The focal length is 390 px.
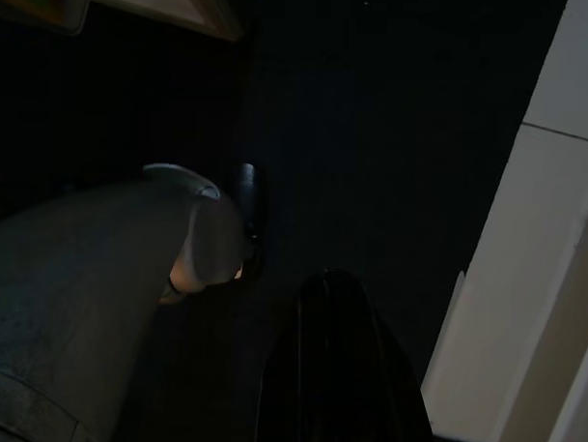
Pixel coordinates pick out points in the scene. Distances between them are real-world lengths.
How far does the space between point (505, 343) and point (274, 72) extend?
0.581m

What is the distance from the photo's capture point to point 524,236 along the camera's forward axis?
0.631 meters

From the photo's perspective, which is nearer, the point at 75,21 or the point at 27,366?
the point at 27,366

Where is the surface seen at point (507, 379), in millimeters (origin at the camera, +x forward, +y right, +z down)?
(651, 354, 262)

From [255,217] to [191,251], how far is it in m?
0.322

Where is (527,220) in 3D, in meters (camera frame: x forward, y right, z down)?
(0.628, 0.376, -0.002)

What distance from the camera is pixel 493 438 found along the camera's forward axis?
661mm

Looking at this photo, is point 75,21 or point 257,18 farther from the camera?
point 257,18

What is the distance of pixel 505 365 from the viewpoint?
65.0cm

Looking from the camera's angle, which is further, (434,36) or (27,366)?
(434,36)

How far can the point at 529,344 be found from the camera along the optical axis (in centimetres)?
64.1

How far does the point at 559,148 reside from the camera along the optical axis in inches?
24.15

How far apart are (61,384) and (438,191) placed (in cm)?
61.1

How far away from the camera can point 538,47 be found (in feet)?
1.977

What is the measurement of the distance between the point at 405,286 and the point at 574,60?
437 millimetres

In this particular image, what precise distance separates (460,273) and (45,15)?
63.6cm

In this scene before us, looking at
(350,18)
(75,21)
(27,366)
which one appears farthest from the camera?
(350,18)

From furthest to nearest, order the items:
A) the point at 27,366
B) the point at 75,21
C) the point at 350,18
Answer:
the point at 350,18
the point at 75,21
the point at 27,366

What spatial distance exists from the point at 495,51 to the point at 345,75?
0.778ft

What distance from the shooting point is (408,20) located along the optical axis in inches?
23.61

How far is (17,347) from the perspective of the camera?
11.4 centimetres

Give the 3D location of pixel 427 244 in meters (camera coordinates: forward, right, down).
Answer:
(0.647, 0.220, 0.038)

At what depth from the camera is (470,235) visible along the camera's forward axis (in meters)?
0.642
